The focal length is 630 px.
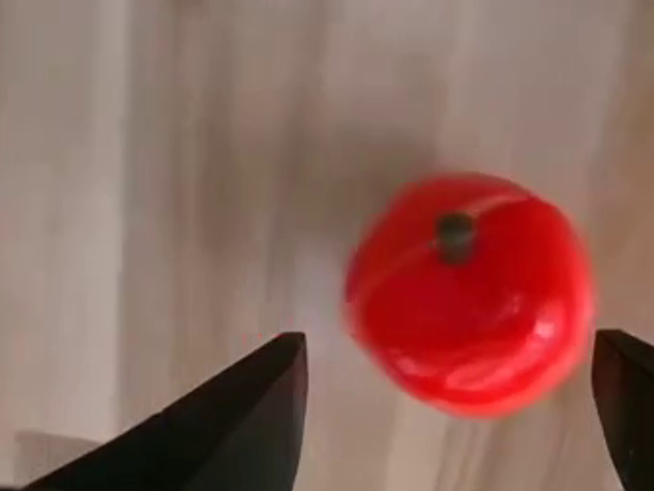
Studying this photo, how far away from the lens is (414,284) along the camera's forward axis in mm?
134

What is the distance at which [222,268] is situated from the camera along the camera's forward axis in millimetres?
191

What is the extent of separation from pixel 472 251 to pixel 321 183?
0.064 meters

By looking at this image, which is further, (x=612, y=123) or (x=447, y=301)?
(x=612, y=123)

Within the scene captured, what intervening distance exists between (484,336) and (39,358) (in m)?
0.145

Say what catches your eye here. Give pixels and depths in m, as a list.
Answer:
- red toy fruit (472, 294): 0.128 m

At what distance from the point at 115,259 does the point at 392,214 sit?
0.090m

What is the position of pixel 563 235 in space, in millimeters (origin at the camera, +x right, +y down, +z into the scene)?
(52, -2, 132)

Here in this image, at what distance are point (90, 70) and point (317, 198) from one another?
2.86 inches

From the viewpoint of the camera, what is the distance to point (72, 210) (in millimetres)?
194

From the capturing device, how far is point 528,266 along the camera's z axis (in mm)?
127

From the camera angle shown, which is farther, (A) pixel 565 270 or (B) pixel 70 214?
(B) pixel 70 214

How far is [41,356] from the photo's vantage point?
0.206 metres

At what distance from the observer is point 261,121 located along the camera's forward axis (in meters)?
0.180

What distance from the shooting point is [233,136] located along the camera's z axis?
0.597 ft

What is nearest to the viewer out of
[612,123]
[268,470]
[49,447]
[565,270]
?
[268,470]

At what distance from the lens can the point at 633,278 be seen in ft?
0.566

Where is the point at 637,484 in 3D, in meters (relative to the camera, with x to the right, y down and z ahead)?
(0.045, 0.034, 0.086)
